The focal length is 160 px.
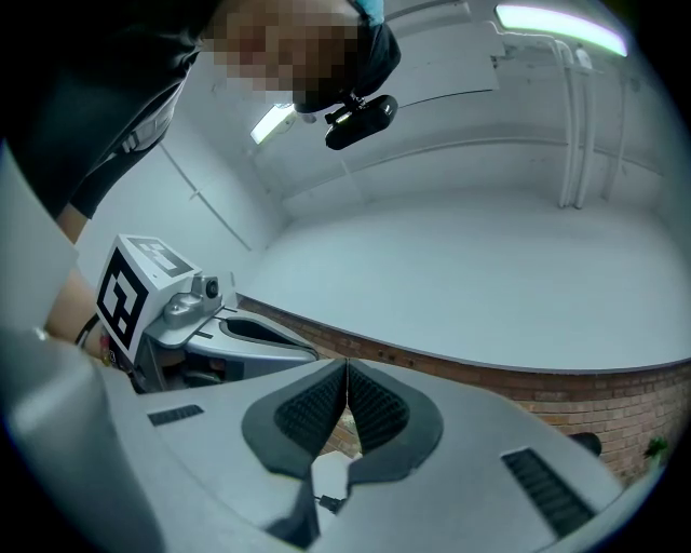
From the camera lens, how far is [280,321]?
155.9cm

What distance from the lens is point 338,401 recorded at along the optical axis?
0.291 feet

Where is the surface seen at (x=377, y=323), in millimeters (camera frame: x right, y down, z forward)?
(183, 287, 953)

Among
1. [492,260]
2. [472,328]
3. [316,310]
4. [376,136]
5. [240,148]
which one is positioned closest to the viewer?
[472,328]

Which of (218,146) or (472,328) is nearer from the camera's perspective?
(472,328)

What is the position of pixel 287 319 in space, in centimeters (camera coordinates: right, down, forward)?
(-58.8, 42.7, 153.2)

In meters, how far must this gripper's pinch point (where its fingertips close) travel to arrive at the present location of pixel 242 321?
0.110

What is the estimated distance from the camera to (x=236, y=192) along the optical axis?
2.233 metres

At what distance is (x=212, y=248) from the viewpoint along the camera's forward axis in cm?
202.4

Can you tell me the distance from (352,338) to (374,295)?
0.343 meters

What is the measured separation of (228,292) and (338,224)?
1.991 meters

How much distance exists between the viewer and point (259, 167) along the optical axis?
235.6 cm

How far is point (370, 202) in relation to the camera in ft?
6.784

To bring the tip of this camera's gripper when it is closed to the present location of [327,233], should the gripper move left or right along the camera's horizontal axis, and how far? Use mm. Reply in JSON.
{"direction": "left", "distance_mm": 237}

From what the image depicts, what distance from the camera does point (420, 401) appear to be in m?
0.052

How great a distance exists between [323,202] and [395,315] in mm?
2168

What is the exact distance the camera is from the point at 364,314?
1033 millimetres

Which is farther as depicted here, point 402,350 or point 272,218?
point 272,218

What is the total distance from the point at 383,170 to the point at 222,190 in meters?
2.439

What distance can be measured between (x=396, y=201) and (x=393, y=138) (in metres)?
0.744

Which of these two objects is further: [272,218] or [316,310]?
[272,218]

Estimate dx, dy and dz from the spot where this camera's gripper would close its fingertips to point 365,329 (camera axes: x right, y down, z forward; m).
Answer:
(0.119, 0.275, 0.852)

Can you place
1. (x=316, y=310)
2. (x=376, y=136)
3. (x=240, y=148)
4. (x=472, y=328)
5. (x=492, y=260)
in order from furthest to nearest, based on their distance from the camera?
(x=240, y=148)
(x=376, y=136)
(x=316, y=310)
(x=492, y=260)
(x=472, y=328)

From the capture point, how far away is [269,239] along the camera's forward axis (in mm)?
2782

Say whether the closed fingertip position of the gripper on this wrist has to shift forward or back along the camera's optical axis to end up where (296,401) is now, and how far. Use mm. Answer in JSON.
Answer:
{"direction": "back", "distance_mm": 48}

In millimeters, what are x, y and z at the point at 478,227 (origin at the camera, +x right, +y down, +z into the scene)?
(1031, -382, 1040)

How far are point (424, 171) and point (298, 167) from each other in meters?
1.764
